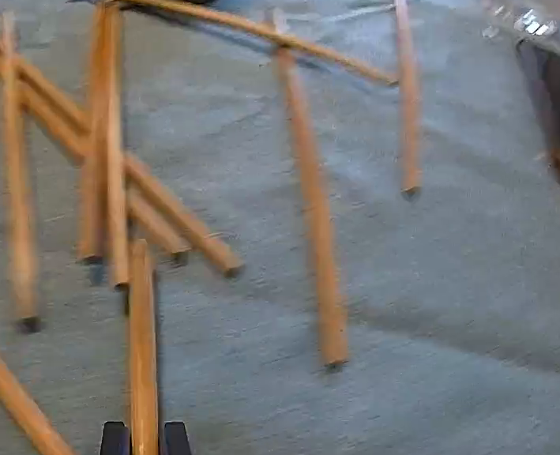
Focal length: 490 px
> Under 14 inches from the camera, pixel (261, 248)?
yep
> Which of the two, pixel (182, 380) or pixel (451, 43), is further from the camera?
pixel (451, 43)
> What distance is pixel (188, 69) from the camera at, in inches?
roughly 9.6 inches
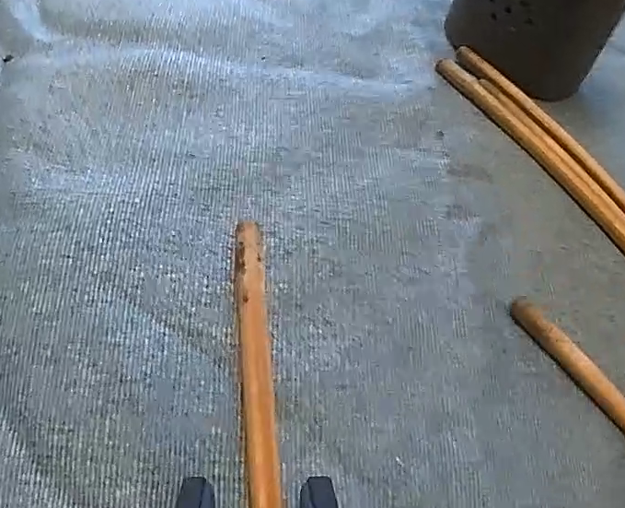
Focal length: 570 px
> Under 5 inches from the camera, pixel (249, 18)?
nope
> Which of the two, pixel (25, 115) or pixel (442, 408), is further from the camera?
pixel (25, 115)
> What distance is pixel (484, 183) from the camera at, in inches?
roughly 8.0 inches
